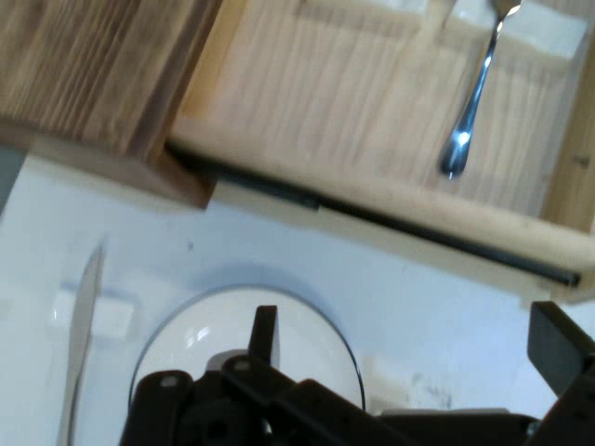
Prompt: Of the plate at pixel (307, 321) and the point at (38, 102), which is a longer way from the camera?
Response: The plate at pixel (307, 321) lies farther out.

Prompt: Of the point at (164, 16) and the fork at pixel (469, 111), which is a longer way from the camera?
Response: The fork at pixel (469, 111) lies farther out.

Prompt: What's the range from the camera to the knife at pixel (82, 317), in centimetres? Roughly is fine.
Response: Its depth is about 48 cm.

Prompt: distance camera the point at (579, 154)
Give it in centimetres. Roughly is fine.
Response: Around 42 cm.

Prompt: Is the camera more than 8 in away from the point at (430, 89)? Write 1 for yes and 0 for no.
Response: 1

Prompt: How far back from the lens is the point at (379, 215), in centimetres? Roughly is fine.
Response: The point at (379, 215) sits about 41 cm away.

